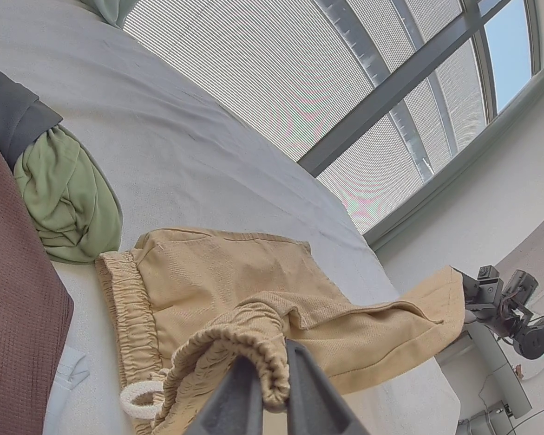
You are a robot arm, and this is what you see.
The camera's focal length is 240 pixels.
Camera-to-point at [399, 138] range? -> Roughly 151.7 centimetres
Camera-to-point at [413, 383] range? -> Roughly 51.7 centimetres
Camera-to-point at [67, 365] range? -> Roughly 11.1 centimetres
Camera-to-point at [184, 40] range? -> Roughly 87.9 centimetres
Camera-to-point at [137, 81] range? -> Roughly 47.8 centimetres
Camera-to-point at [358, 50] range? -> Roughly 112.7 centimetres
